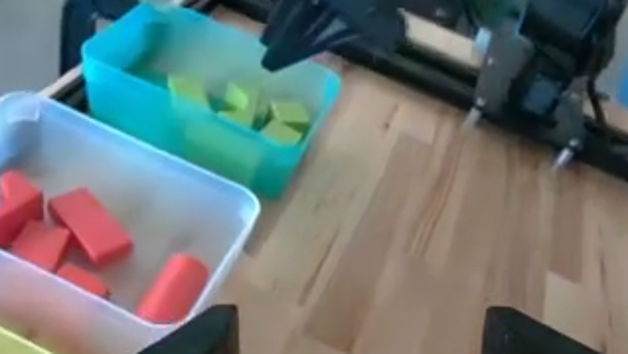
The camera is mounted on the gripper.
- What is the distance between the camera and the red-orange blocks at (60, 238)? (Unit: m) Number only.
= 0.407
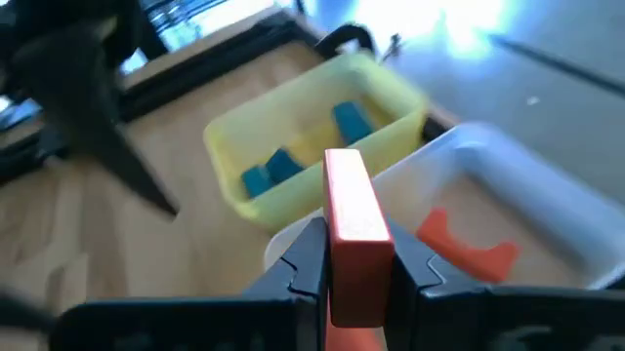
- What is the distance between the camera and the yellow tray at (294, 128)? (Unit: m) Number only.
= 0.369
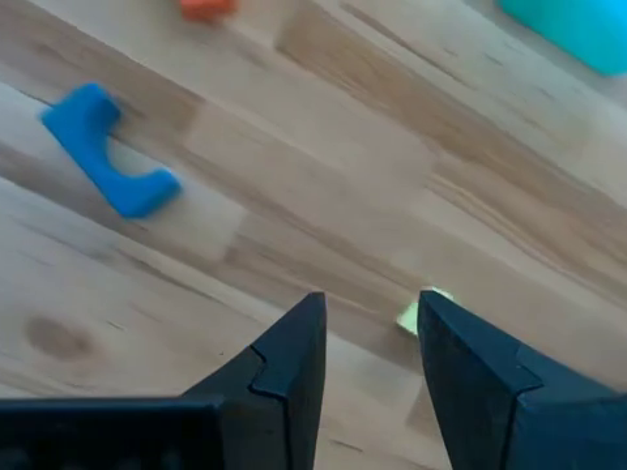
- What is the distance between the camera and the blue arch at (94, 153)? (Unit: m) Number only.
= 0.210
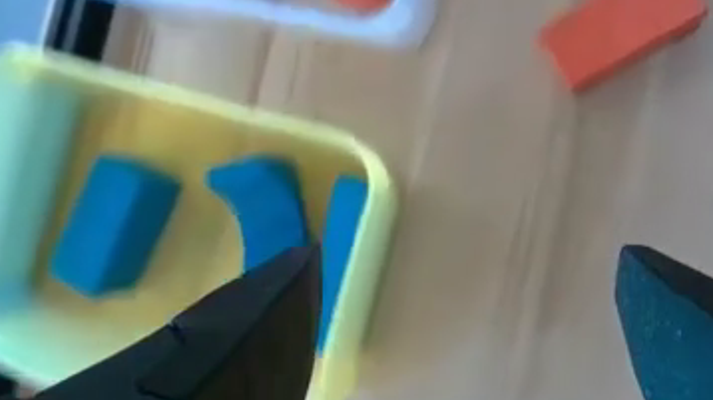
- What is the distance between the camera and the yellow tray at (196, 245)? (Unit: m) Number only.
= 0.321
